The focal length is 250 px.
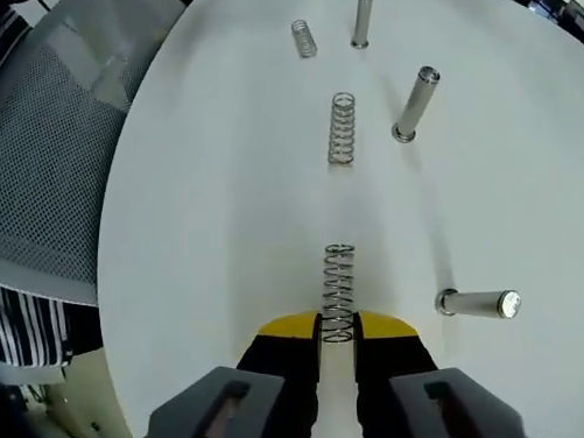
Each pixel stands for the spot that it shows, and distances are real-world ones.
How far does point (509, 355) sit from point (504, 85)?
0.820 feet

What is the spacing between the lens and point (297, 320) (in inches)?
4.04

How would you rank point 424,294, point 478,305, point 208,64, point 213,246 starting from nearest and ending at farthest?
point 478,305, point 424,294, point 213,246, point 208,64

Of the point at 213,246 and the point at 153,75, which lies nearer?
the point at 213,246

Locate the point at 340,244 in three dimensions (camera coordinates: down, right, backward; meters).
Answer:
(0.014, 0.027, -0.133)

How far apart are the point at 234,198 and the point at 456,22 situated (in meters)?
0.346

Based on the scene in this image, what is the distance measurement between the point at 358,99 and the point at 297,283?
13.3cm

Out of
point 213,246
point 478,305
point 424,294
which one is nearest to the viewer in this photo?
point 478,305

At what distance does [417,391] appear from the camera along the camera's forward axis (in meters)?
0.045

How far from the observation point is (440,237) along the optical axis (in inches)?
4.94

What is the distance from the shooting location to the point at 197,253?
0.465ft

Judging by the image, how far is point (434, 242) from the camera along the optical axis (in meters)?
0.125

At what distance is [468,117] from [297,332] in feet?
0.633

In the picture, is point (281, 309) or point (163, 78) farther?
point (163, 78)

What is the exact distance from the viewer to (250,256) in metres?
0.137

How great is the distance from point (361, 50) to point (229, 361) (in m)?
0.257

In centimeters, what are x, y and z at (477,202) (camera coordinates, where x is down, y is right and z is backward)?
(-1.0, 11.9, -12.7)

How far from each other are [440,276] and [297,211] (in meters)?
0.091

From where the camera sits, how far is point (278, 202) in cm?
14.4

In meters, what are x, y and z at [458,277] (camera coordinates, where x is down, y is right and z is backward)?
(0.036, 0.095, -0.117)

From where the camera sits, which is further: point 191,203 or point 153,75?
point 153,75

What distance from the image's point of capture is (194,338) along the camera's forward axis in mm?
127

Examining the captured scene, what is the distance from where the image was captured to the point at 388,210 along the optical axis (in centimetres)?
13.4
